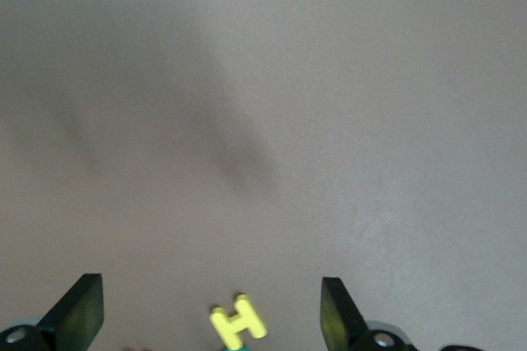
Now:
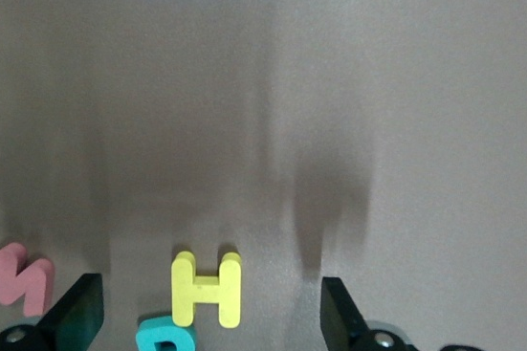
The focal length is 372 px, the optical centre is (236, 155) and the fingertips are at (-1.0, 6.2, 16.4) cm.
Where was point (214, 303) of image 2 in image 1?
[245, 328]
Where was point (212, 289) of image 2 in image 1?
[240, 320]
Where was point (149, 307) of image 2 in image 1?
[215, 347]
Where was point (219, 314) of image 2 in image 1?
[251, 333]
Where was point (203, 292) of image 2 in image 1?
[236, 325]
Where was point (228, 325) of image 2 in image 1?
[260, 336]
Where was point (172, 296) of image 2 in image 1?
[220, 334]
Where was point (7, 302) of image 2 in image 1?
out of view
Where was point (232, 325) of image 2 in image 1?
[262, 335]
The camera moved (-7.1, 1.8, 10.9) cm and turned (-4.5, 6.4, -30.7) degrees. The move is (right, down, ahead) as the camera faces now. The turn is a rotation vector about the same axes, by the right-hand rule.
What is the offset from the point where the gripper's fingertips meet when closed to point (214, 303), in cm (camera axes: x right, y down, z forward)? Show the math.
Same point in image 1: (245, 328)
Lens distortion: small
With the camera's turn undone = (245, 328) rotated by (4.5, -6.4, 30.7) degrees = (125, 268)
Parallax in x = 125 - 214 = -89 px
Pixels from centre = 125 - 236 = -111 px
Depth = (focal length * move right - pixels from centre * move ahead) / parallax = (372 * (-7.1) - (-111) * 10.9) / (-89) = (-2641.2 - (-1209.9)) / (-89) = -1431.3 / (-89) = 16.1 cm
Right of the camera = (x - centre x) * depth / focal length = (214 - 236) * 16.1 / 372 = -1.0 cm
Down from the camera = (y - centre y) * depth / focal length = (303 - 155) * 16.1 / 372 = 6.4 cm
From the fingertips = (right, down, depth) - fingertips = (-1.0, 6.4, 16.1) - (-1.0, 6.2, 16.4) = (0.0, 0.2, -0.3) cm
Between the fingers? yes
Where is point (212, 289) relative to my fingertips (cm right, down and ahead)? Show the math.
Same point in image 1: (240, 320)
Lens distortion: small
With the camera's turn undone = (240, 320) rotated by (4.5, -6.4, 30.7) degrees = (124, 259)
Parallax in x = 124 - 212 = -88 px
Pixels from centre = 124 - 236 = -112 px
Depth = (focal length * move right - pixels from centre * move ahead) / parallax = (372 * (-7.1) - (-112) * 10.9) / (-88) = (-2641.2 - (-1220.8)) / (-88) = -1420.4 / (-88) = 16.1 cm
Right of the camera = (x - centre x) * depth / focal length = (212 - 236) * 16.1 / 372 = -1.0 cm
Down from the camera = (y - centre y) * depth / focal length = (289 - 155) * 16.1 / 372 = 5.8 cm
From the fingertips = (right, down, depth) - fingertips = (-1.0, 5.8, 16.1) - (-1.0, 6.2, 16.4) = (0.0, -0.4, -0.3) cm
Between the fingers? yes
